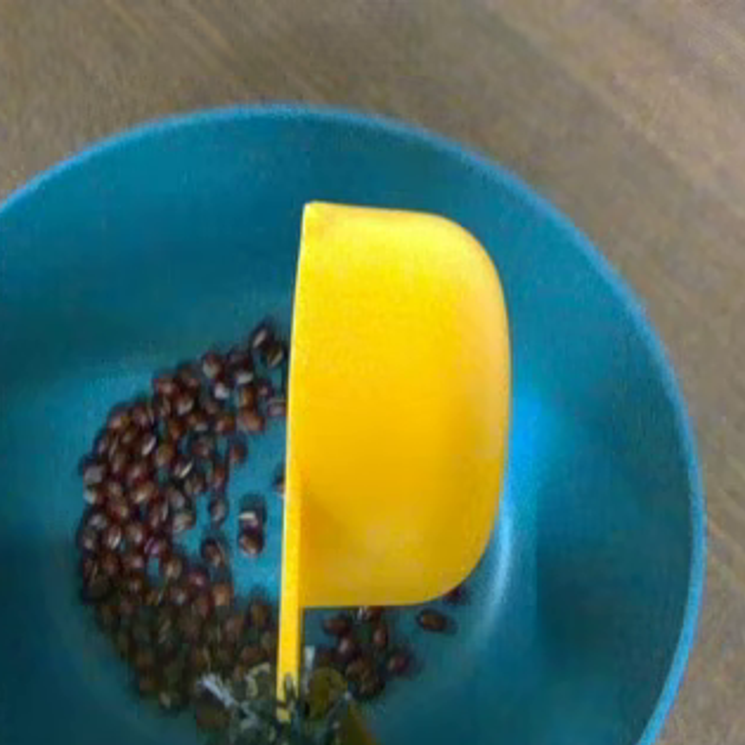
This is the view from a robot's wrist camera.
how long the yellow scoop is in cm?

5.9

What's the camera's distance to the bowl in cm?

19.3

